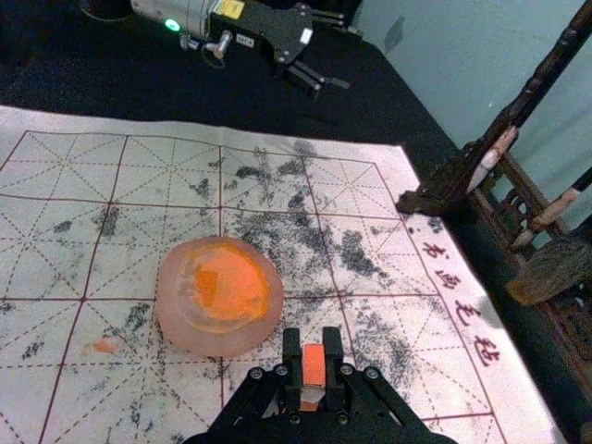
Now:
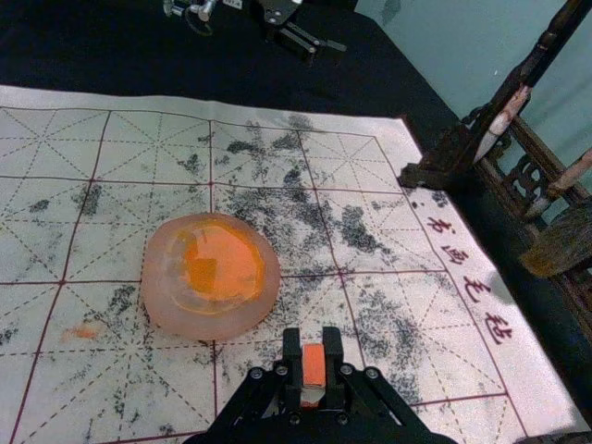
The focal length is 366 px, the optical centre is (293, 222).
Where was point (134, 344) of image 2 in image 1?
[149, 359]
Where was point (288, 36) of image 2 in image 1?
[295, 74]
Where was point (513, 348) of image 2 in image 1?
[500, 370]
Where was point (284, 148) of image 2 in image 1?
[289, 173]
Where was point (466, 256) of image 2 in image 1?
[458, 281]
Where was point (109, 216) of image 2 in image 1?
[126, 238]
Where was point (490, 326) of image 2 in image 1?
[479, 348]
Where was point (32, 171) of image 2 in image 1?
[56, 193]
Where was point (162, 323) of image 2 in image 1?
[174, 339]
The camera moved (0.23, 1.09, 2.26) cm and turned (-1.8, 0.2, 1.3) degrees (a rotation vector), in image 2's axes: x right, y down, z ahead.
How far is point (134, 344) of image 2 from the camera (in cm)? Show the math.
In image 1: (149, 359)
Lens distortion: small
Without the rotation = (149, 359) rotated by (1.8, -0.2, -1.3) degrees = (152, 349)
Parallax in x = 152 − 134 = 18 px
Pixels from centre = 152 − 293 = -141 px
Depth = (focal length × move right − pixels from centre × move ahead) ÷ parallax = (366 × 0.23 − (-141) × 2.26) ÷ 18 = (84.18 − (-318.66)) ÷ 18 = 402.84 ÷ 18 = 22.4 cm
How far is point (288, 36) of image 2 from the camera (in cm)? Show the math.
In image 1: (295, 74)
Lens distortion: small
Without the rotation = (295, 74) rotated by (1.8, -0.2, -1.3) degrees = (290, 60)
Parallax in y = 60 − 36 = 24 px
Pixels from centre = 60 − 222 = -162 px
Depth = (focal length × move down − pixels from centre × move ahead) ÷ parallax = (366 × 1.09 − (-162) × 2.26) ÷ 24 = (398.94 − (-366.12)) ÷ 24 = 765.06 ÷ 24 = 31.9 cm
